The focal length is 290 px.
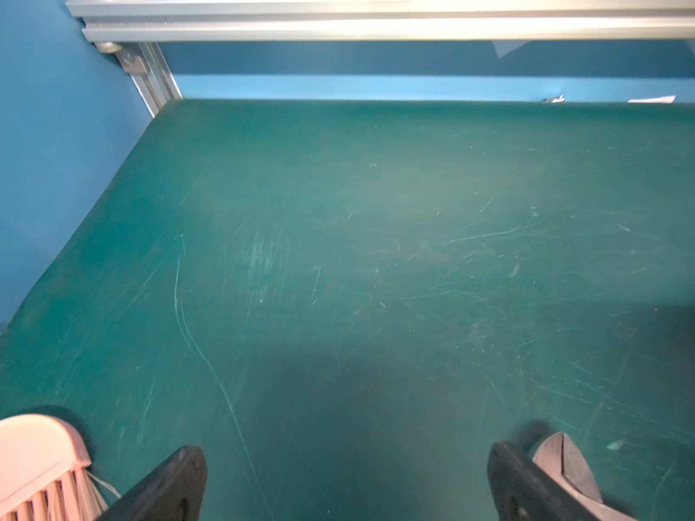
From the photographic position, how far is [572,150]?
27.7 cm

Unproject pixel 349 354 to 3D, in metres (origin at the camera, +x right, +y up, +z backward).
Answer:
(0.001, -0.056, -0.183)

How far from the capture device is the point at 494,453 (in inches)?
3.44

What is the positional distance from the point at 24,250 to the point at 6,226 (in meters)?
0.021

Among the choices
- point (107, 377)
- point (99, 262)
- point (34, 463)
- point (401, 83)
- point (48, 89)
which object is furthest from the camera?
point (401, 83)

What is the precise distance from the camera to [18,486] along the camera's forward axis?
0.480ft

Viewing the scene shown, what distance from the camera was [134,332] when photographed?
7.83 inches

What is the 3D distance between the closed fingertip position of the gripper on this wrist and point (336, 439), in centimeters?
7.4

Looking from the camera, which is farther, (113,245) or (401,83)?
(401,83)

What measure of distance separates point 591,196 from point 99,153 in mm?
488

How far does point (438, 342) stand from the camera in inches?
7.27

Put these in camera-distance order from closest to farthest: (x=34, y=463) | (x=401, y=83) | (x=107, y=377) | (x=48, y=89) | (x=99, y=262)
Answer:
(x=34, y=463), (x=107, y=377), (x=99, y=262), (x=48, y=89), (x=401, y=83)

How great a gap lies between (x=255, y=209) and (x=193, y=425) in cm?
15.8

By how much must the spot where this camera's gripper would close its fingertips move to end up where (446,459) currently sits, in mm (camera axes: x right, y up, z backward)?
(51, -44, -55)

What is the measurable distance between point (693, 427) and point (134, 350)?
332 mm

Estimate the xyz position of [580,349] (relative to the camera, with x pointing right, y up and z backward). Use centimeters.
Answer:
(14.5, -5.2, -17.8)

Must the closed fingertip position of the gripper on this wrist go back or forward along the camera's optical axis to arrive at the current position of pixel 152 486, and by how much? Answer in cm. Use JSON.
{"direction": "back", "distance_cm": 2.2}

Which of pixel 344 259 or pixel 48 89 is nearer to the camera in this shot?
pixel 344 259

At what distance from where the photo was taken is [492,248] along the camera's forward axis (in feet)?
0.724

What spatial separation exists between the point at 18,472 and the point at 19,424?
2.5cm

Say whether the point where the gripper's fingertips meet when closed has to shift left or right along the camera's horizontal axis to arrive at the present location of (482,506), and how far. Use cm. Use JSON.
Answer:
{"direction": "right", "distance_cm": 6.5}

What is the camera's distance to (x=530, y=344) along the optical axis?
18.1 centimetres

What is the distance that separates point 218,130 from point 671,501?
1.390ft

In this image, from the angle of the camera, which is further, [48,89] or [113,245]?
[48,89]

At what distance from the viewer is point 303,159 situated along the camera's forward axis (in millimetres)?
288

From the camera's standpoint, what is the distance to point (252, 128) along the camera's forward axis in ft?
1.046

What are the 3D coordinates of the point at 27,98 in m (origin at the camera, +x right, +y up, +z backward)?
(-0.282, 0.134, -0.264)
